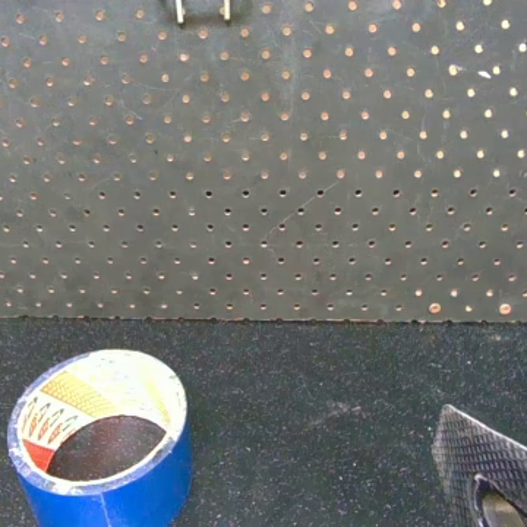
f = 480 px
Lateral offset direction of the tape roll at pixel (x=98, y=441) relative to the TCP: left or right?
left
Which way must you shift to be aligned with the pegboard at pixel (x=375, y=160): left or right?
right
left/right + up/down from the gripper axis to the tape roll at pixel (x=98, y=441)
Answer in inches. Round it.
3 inches left, 6 inches down
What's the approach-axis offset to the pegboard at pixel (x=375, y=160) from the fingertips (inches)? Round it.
10 inches
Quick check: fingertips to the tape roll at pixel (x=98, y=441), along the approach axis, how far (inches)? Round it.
5 inches
